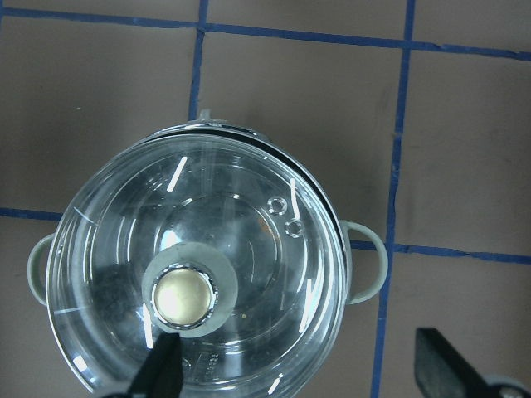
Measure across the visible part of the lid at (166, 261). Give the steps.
True size ≈ 24.2 cm
Endpoints: (50, 261), (343, 261)
Size in the image = 343 - 50 = 293 px
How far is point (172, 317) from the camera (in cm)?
25.6
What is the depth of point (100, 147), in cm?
45.6
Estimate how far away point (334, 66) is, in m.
0.451
